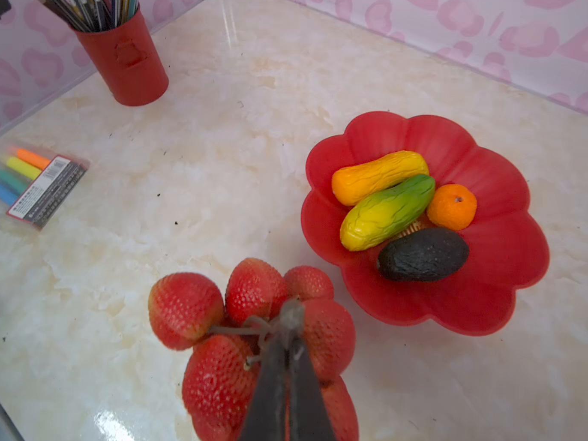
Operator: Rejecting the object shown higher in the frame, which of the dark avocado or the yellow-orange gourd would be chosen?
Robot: the dark avocado
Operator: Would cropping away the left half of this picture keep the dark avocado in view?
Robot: yes
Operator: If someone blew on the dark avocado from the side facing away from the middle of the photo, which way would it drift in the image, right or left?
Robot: left
